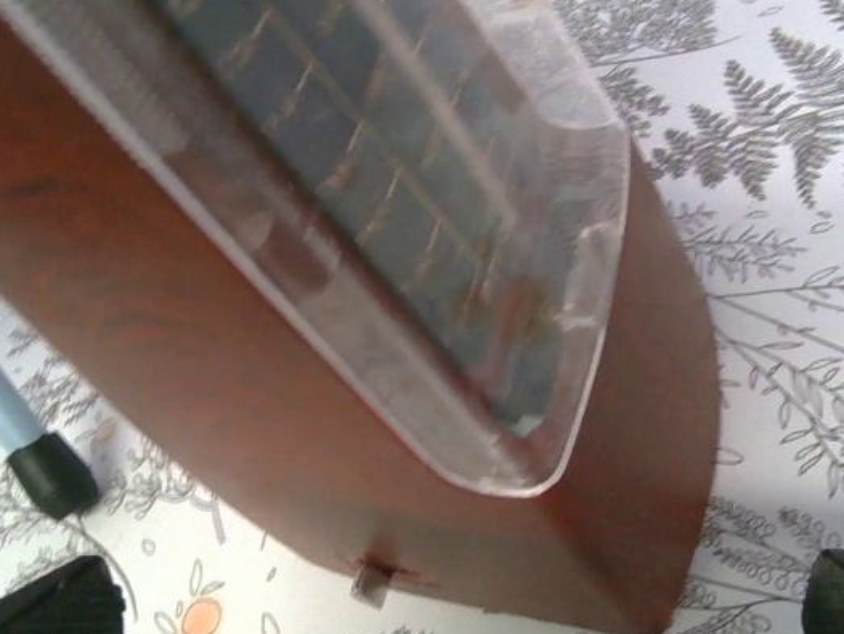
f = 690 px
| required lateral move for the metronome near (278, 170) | left |
